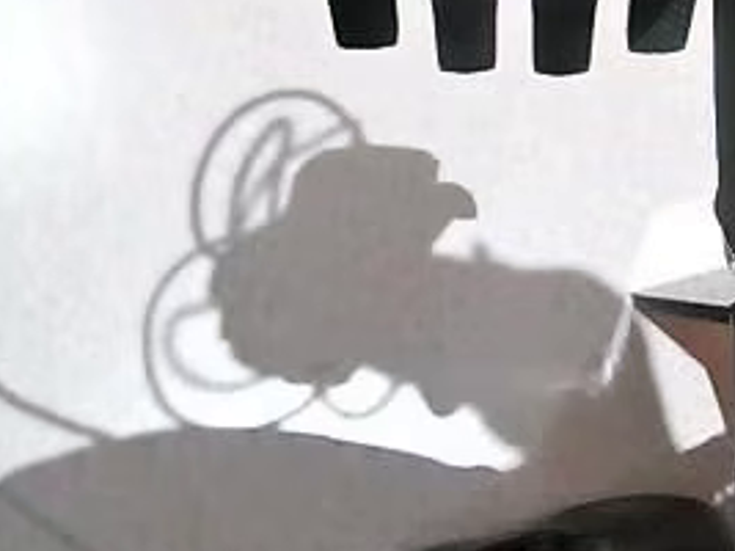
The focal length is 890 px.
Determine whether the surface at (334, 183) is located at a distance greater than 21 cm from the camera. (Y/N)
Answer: Y
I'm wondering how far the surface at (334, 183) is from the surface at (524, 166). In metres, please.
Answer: 0.106
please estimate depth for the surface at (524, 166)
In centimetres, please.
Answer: 50.1
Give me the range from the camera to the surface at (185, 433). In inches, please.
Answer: 20.0
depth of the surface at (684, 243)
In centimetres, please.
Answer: 49.9
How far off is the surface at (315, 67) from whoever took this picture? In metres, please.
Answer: 0.506
